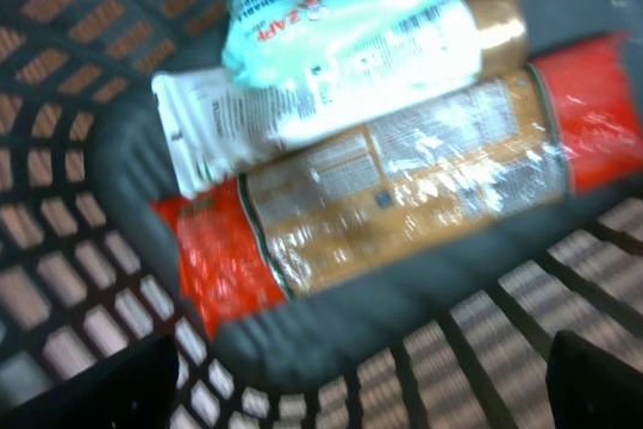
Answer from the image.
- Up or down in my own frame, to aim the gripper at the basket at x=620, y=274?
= down
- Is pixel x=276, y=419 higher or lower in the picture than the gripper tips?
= lower
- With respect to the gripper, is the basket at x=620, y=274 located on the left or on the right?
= right
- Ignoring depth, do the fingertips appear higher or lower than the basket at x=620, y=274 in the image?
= lower
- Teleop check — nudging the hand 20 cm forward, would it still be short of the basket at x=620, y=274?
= no
